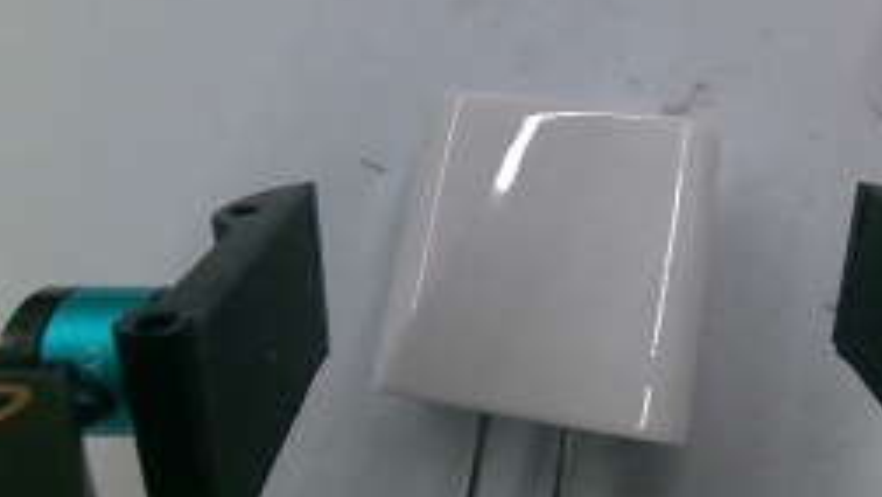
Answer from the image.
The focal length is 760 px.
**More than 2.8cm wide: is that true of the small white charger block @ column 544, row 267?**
Yes.

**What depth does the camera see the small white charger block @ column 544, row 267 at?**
11.1cm.

